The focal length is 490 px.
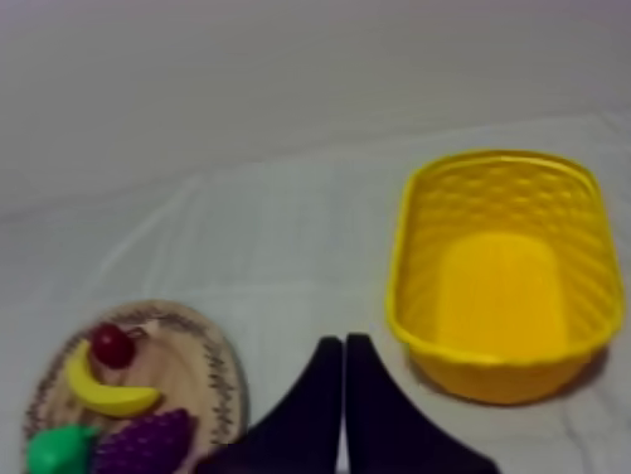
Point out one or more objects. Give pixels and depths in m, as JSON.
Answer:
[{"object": "pear", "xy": [59, 449], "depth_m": 0.422}, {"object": "basket", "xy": [398, 271], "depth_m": 0.378}]

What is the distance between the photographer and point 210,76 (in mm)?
632

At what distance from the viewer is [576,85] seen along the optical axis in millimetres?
579

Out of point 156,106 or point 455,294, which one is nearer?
point 455,294

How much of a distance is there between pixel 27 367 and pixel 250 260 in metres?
0.353

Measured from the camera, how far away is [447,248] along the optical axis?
19.35 inches

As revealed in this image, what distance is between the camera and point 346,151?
666 mm

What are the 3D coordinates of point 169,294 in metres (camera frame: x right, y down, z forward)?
(-0.179, 0.069, 0.579)

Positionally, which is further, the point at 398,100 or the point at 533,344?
the point at 398,100

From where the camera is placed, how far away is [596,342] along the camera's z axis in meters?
0.287

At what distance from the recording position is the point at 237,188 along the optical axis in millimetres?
675

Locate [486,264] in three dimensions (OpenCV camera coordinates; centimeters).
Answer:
(17.3, 2.8, 47.6)

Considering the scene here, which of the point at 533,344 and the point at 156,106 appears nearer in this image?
the point at 533,344

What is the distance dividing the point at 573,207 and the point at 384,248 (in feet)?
0.683

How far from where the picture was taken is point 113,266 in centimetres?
64.4

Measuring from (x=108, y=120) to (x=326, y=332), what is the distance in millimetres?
475

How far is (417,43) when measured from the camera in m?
0.576

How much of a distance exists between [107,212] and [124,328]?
0.847 feet
